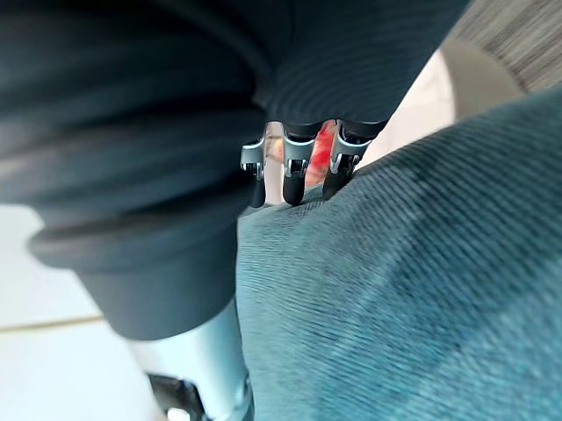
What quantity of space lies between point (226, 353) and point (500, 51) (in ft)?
2.525

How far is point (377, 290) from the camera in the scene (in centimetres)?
9.5

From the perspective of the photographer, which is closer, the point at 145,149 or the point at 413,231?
the point at 145,149

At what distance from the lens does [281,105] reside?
0.077 metres

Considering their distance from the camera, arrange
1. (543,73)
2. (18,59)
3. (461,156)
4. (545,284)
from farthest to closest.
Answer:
1. (543,73)
2. (461,156)
3. (545,284)
4. (18,59)

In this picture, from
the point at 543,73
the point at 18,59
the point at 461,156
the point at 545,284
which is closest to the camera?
the point at 18,59

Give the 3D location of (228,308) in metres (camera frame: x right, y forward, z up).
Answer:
(-0.013, 0.075, -0.025)

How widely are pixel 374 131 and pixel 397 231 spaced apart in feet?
0.194

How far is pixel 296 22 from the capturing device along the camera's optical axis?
53 millimetres

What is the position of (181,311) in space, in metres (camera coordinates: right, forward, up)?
(-0.023, 0.065, -0.022)

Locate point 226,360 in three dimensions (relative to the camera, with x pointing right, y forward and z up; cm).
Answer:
(-1.5, 7.9, -4.1)

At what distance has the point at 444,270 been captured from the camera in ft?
0.249

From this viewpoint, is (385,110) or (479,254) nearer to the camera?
(479,254)

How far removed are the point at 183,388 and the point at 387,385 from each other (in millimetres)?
65

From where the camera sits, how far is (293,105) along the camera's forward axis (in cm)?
7.9

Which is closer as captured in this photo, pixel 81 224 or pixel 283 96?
pixel 81 224

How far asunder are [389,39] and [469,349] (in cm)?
7.8

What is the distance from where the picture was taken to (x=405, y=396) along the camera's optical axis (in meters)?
0.083

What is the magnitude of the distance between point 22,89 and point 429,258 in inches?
3.88

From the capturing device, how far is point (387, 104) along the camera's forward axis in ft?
0.286

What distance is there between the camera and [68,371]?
664 mm

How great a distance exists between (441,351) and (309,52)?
8.5 centimetres

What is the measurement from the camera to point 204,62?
4.6cm
